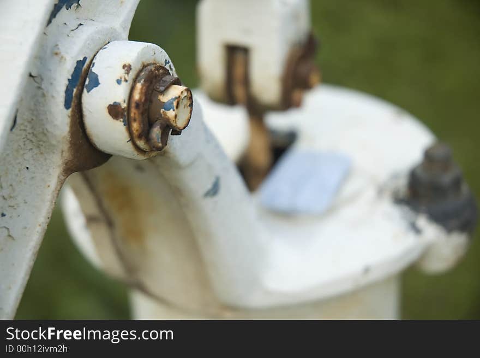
1. The rusty bolt seen at (157, 108) width?
About 1.2 inches
